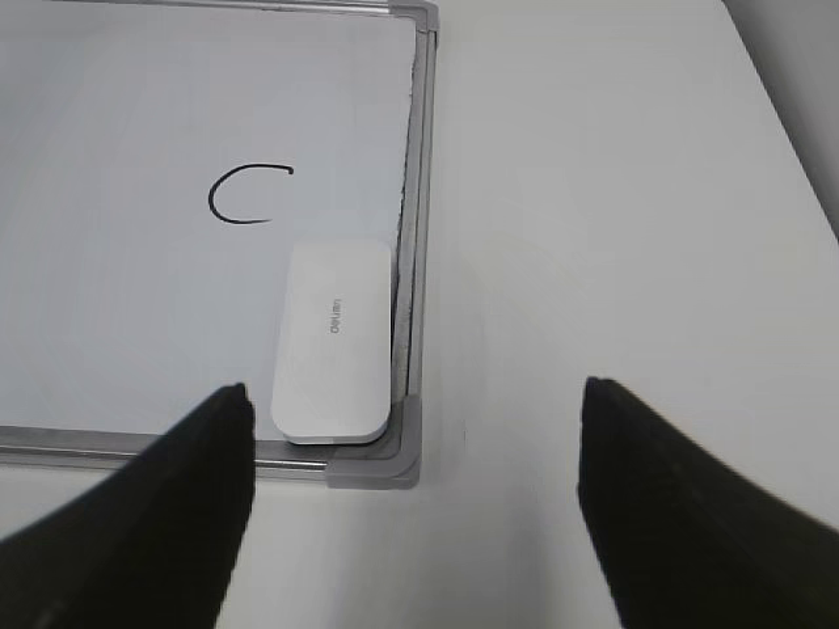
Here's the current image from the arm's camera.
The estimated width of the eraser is 68 millimeters.
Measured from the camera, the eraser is 394 millimeters away.
